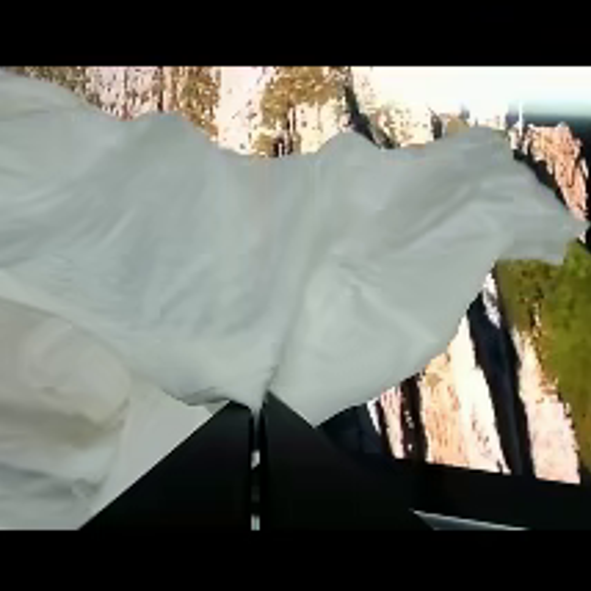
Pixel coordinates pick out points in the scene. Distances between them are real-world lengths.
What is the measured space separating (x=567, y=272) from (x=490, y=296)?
0.058m

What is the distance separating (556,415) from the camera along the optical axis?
1.629 feet

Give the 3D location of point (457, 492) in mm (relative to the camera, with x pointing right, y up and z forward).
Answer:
(129, -158, 508)

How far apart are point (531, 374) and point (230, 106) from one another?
333 mm

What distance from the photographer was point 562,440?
1.623 feet

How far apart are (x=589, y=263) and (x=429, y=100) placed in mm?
177

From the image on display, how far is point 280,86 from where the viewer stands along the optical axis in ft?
1.810

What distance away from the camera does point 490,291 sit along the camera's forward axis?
20.03 inches

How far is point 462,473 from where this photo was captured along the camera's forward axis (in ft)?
1.666

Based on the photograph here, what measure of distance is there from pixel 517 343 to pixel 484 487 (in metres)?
0.116

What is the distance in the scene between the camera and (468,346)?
1.671 ft

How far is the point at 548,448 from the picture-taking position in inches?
19.54

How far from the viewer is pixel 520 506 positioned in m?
0.499

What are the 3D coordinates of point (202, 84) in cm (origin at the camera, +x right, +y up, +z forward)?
(-8.2, 18.6, 56.4)

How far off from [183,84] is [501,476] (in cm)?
42.4

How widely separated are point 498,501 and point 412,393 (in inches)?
4.16

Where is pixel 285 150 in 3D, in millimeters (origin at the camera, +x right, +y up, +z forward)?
(-9, 123, 545)

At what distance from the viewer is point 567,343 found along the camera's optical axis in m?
0.498
